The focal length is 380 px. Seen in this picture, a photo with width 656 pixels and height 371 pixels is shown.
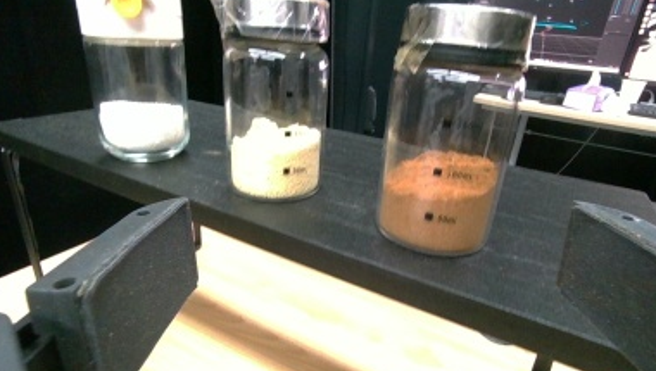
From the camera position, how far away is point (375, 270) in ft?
0.547

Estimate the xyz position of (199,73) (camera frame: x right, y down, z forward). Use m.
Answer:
(-0.489, -0.428, 1.443)

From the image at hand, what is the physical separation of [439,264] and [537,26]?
1696 millimetres

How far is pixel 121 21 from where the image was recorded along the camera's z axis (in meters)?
0.222

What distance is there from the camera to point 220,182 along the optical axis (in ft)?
0.794

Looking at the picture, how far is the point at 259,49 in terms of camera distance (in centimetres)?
18.8

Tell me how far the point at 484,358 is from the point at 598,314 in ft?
1.202

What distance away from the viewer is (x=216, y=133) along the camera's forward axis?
34.5cm

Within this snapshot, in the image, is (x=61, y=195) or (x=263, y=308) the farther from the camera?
(x=61, y=195)

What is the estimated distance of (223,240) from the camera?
581 mm

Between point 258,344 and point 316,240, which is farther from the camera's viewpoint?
point 258,344

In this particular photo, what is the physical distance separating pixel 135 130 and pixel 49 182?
1.149 m

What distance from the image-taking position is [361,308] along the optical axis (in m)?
0.454

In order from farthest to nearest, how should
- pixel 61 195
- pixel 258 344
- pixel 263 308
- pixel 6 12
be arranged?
pixel 61 195 → pixel 6 12 → pixel 263 308 → pixel 258 344

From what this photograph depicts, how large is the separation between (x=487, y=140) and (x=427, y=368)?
1.000 feet

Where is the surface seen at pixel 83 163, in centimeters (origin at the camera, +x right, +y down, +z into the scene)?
(-16.9, -1.6, 26.4)

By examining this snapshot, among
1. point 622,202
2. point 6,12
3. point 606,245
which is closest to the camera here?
point 606,245

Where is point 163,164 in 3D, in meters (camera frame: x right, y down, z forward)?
(-0.115, -0.015, 0.266)

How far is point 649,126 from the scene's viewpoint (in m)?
1.094

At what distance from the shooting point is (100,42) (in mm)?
229

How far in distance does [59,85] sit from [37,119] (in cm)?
93.3

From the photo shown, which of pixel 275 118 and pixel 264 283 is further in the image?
pixel 264 283

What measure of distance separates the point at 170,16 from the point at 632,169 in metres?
1.904
